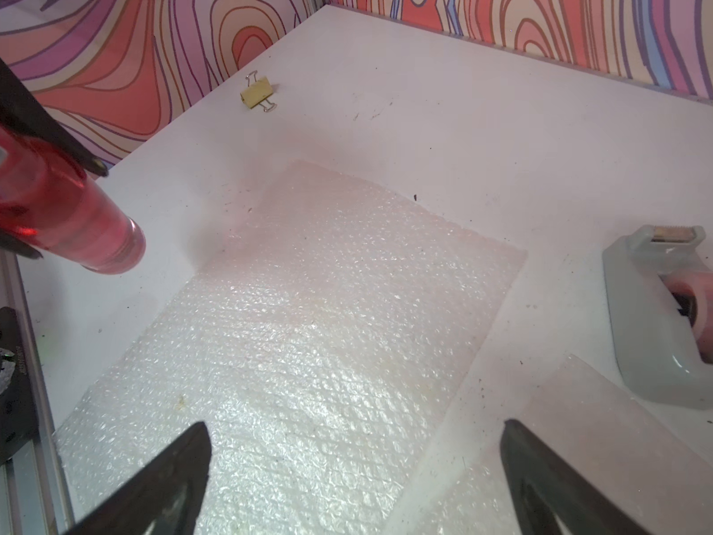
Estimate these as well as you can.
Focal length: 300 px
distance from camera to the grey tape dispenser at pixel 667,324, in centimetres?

19.4 cm

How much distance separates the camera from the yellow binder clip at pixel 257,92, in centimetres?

51.3 cm

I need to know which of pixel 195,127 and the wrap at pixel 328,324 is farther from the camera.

Pixel 195,127

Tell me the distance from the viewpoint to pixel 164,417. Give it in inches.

11.3 in

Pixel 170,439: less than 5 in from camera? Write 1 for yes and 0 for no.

0

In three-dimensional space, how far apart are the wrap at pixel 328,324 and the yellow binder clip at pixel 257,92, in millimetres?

419 mm

